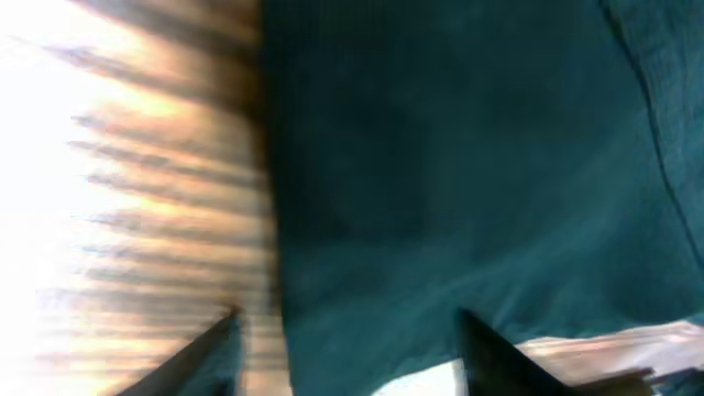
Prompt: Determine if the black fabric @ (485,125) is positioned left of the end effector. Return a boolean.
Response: false

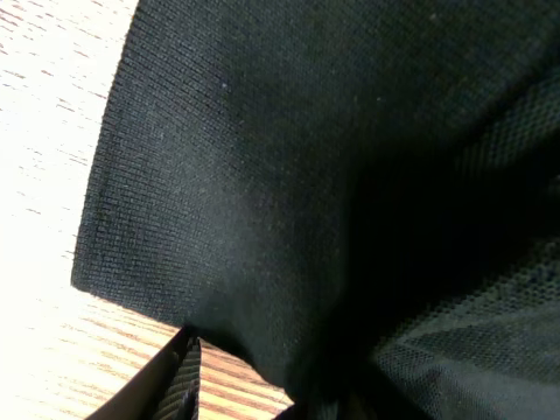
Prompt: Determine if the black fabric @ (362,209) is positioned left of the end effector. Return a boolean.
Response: false

